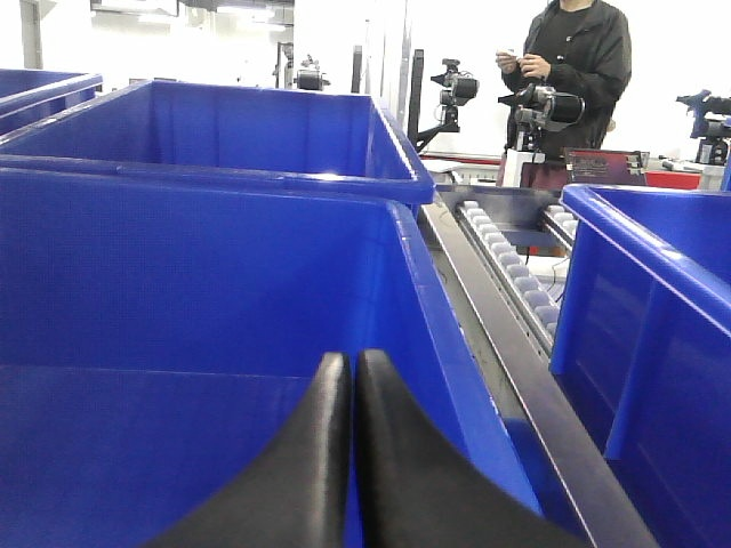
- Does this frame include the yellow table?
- No.
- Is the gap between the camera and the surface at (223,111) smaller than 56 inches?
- Yes.
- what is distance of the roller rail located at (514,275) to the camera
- 29.0 inches.
